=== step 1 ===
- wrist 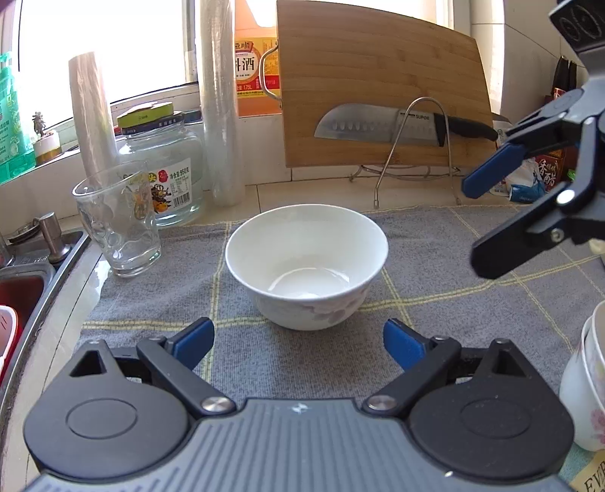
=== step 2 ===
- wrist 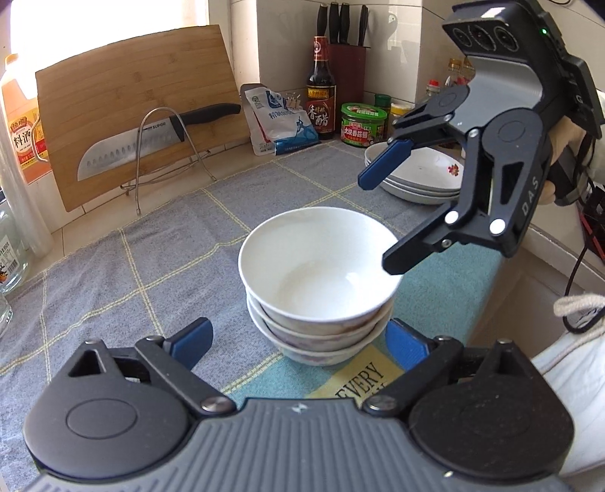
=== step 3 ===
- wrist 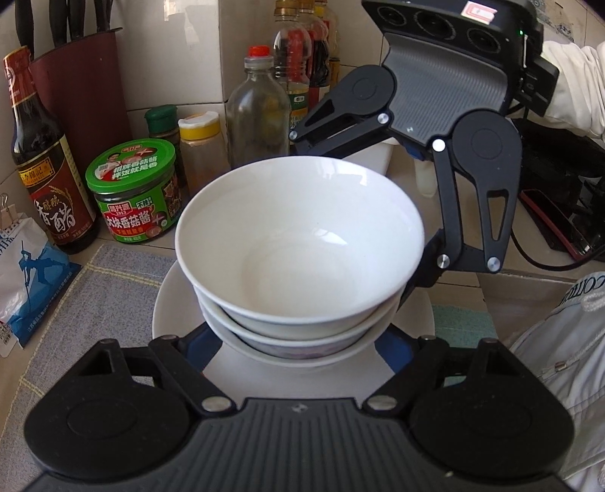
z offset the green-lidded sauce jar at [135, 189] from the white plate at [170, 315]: 60 millimeters
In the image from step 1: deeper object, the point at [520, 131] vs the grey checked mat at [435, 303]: the grey checked mat at [435, 303]
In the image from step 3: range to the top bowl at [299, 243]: 164 millimeters
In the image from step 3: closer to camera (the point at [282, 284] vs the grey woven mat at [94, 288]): the point at [282, 284]
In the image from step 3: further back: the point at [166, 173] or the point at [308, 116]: the point at [166, 173]
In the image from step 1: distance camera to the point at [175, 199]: 312 millimeters
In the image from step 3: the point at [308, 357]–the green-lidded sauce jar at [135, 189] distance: 224 millimeters
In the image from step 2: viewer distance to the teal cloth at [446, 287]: 283 millimeters
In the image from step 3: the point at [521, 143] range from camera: 105 millimeters
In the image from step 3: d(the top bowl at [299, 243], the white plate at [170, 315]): 97 millimeters
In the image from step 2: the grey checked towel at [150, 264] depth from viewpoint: 311 millimeters
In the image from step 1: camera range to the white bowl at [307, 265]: 243 millimeters
